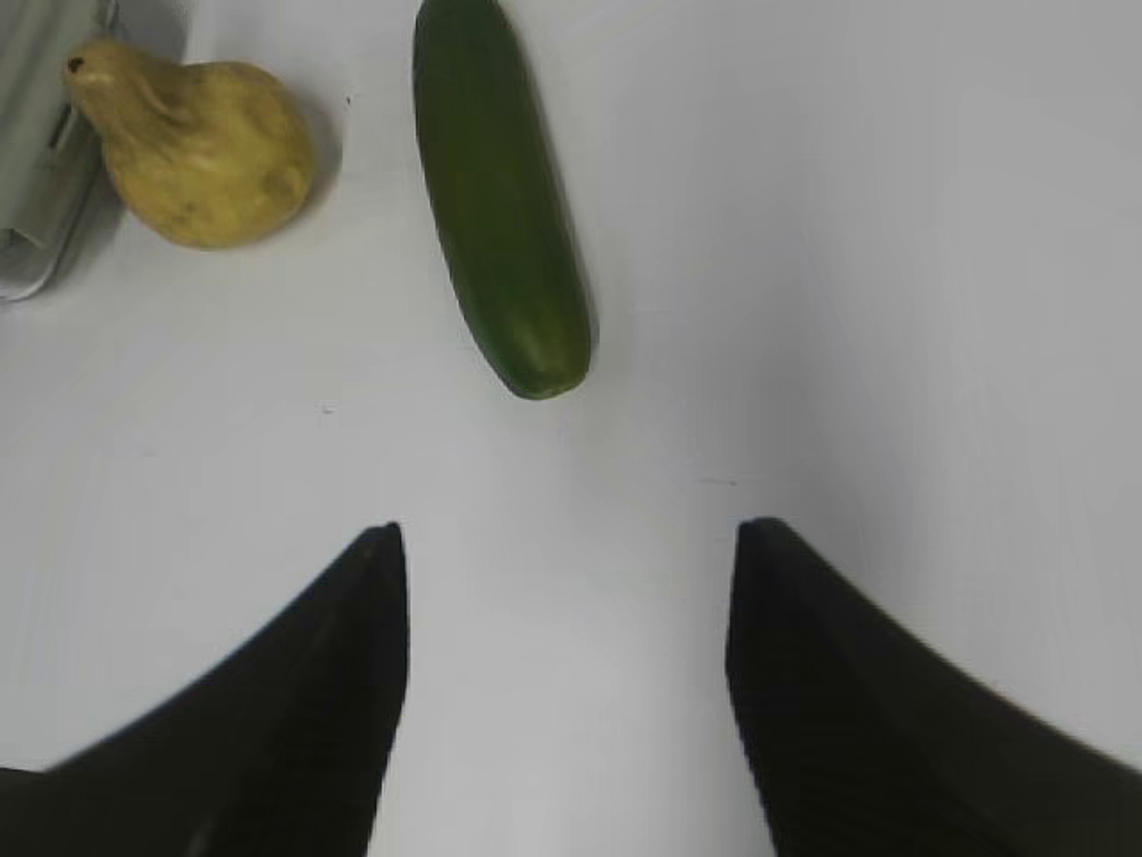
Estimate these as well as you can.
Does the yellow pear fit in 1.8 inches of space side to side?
No
